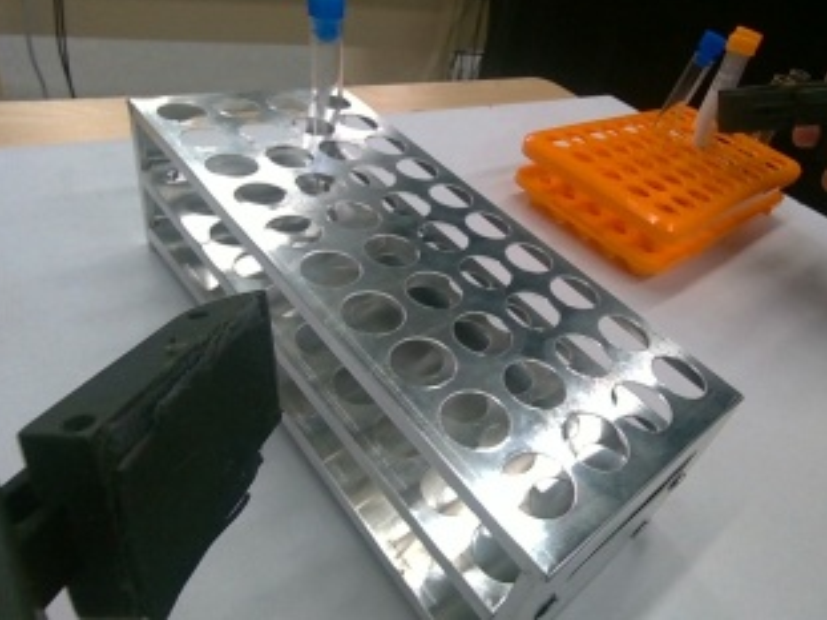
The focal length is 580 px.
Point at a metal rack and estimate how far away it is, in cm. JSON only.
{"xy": [501, 419], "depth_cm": 15.2}
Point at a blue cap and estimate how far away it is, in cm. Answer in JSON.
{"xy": [713, 41], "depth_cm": 39.2}
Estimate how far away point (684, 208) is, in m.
0.358
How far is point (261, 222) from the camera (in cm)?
19.2
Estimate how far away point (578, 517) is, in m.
0.135
